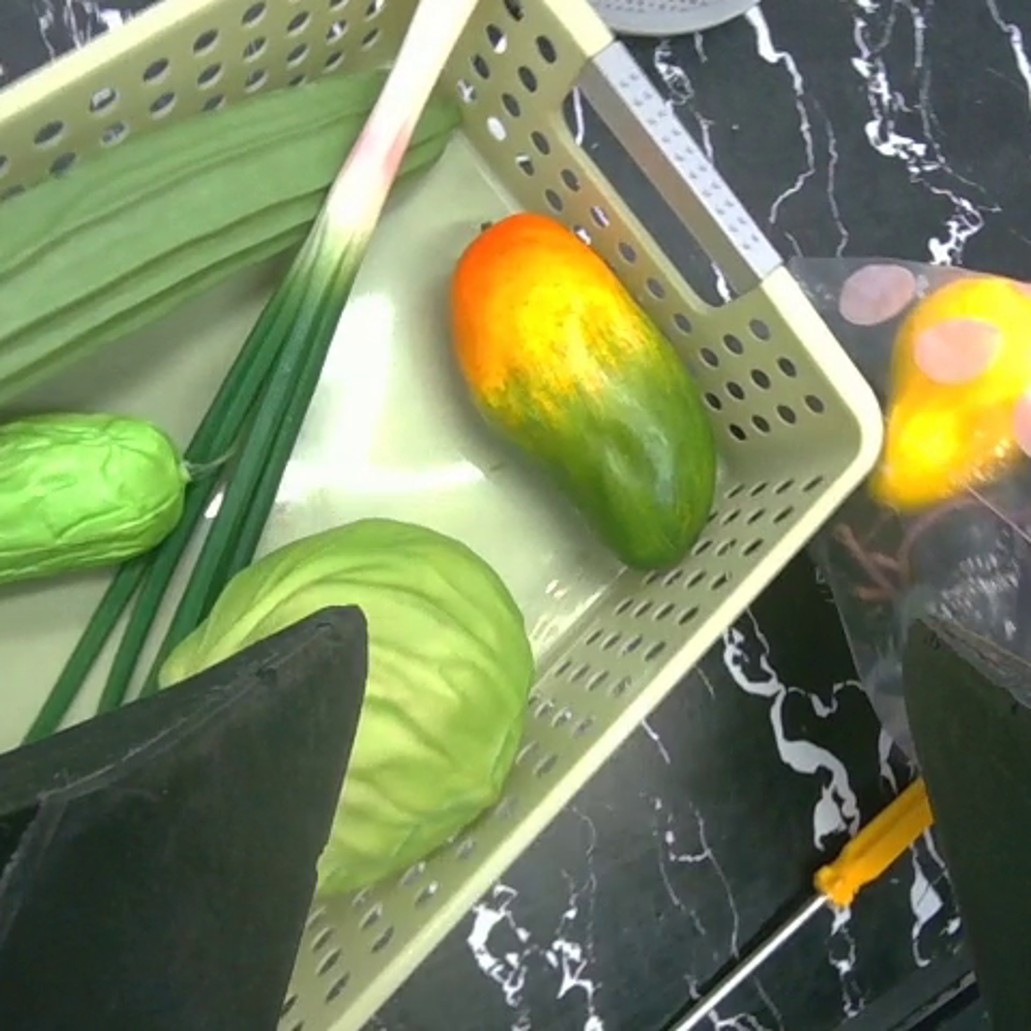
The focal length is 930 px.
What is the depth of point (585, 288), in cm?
28.4
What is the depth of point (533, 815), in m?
0.23
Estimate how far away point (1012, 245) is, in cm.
42.9
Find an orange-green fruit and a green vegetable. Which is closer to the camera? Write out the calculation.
Orange-green fruit: at (583, 387), depth ≈ 28.1 cm
Green vegetable: at (37, 495), depth ≈ 22.9 cm
Comparison: 22.9 < 28.1
Closer to the camera: green vegetable
